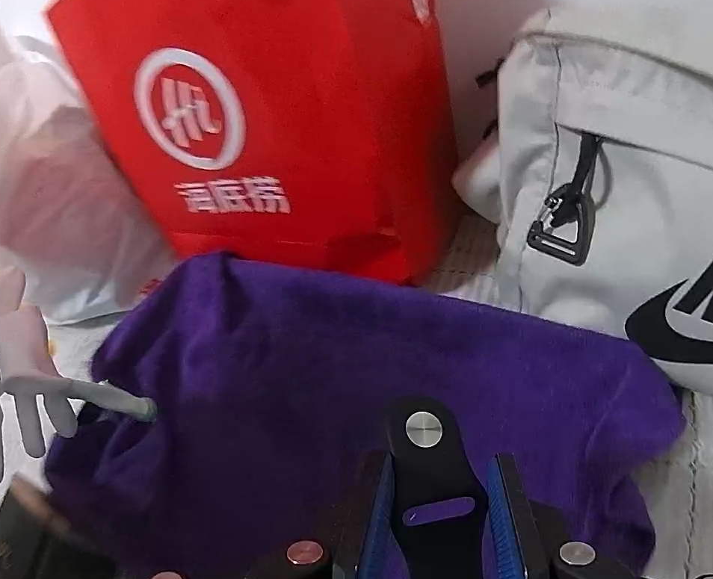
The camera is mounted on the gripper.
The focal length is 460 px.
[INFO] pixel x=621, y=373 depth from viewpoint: 7.7 inches
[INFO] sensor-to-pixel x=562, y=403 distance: 8.5 inches
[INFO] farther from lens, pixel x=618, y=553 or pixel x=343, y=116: Pixel x=343, y=116
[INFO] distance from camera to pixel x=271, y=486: 9.3 inches
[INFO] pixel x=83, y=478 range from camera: 10.4 inches
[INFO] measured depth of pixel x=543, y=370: 8.8 inches
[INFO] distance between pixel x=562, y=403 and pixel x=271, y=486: 6.5 inches
